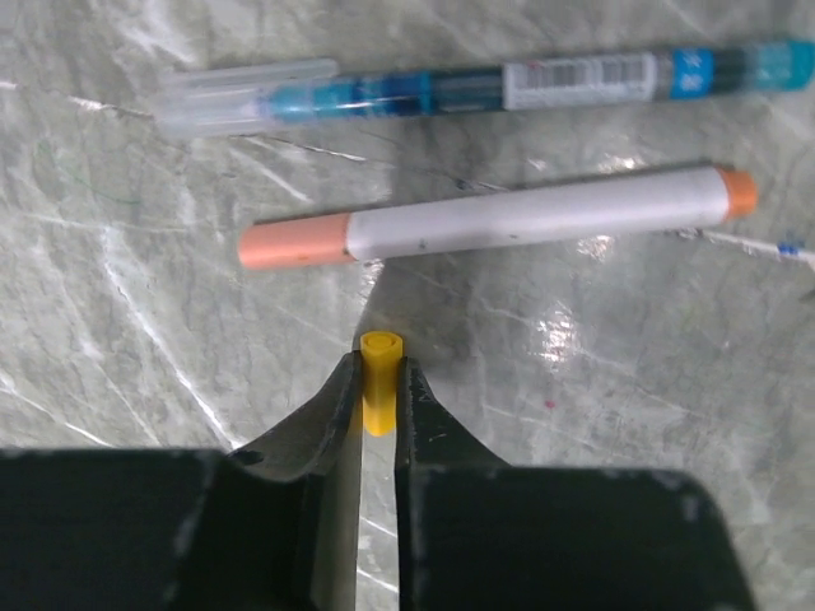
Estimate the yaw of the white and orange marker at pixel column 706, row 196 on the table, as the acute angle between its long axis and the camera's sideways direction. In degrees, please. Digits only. 10
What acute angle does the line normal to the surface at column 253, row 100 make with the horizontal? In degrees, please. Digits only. 64
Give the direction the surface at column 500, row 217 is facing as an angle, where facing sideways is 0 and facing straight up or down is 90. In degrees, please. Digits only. 58
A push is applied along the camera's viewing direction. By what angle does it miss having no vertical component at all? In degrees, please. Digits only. 62
